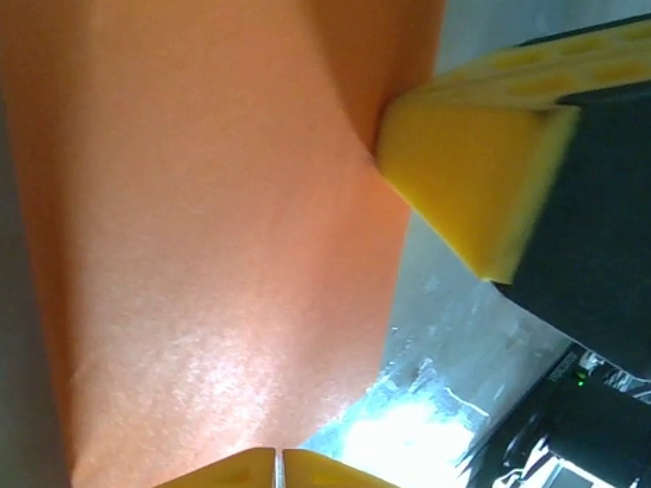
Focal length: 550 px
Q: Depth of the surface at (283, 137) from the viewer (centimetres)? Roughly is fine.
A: Looks like 10 centimetres.
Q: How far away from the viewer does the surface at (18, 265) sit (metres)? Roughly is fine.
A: Its depth is about 0.07 metres.
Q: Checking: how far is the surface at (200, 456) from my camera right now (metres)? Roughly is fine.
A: The depth is 0.11 metres.
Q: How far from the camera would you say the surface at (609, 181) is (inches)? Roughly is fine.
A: It's about 4 inches away.
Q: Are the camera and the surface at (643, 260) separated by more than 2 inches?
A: Yes.
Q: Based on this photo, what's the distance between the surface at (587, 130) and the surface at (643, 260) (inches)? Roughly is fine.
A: About 1 inch.
